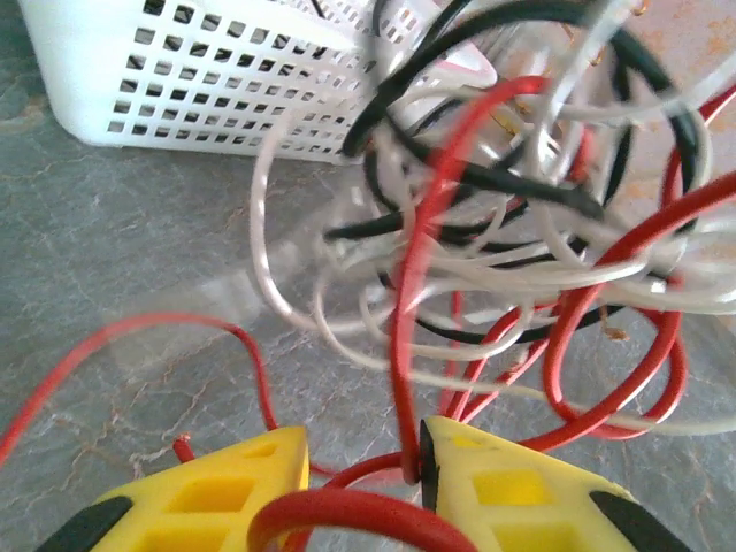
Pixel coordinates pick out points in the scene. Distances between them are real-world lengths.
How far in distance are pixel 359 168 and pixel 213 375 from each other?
0.206 m

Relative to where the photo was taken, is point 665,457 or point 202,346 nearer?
point 202,346

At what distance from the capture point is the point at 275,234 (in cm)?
25.1

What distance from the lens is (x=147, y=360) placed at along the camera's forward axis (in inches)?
6.78

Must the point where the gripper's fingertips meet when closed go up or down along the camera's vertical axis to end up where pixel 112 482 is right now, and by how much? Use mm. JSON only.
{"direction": "down", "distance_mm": 31}

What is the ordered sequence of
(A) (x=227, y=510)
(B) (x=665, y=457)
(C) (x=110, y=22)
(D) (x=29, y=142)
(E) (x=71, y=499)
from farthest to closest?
(B) (x=665, y=457), (D) (x=29, y=142), (C) (x=110, y=22), (E) (x=71, y=499), (A) (x=227, y=510)

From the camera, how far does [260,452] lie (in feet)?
0.252

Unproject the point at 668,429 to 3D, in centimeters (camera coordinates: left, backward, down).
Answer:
(-21.4, -31.3, 10.7)

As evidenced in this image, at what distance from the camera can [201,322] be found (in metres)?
0.194

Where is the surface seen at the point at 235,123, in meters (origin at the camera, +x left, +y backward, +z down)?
(0.066, -0.235, -0.080)

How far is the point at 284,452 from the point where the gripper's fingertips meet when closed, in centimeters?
2.3

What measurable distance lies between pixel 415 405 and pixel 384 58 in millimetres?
166

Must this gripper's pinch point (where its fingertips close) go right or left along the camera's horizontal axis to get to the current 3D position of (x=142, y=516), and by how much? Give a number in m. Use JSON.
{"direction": "left", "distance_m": 0.030}

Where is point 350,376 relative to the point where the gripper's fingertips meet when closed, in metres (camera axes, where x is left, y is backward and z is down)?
(0.007, -0.123, 0.013)

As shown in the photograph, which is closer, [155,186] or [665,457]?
[155,186]

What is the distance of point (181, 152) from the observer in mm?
253

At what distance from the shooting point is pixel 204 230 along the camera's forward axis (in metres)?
0.226

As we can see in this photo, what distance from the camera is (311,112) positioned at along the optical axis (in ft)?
0.808

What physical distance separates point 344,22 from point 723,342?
538mm

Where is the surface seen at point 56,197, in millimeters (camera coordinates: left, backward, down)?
(133, -195, -35)

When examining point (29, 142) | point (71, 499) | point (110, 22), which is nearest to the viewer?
point (71, 499)

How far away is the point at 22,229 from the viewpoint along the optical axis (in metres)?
0.179

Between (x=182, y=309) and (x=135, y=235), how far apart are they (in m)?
0.044

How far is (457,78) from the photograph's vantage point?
250 mm

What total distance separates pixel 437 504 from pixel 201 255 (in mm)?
178

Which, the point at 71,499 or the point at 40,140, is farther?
the point at 40,140
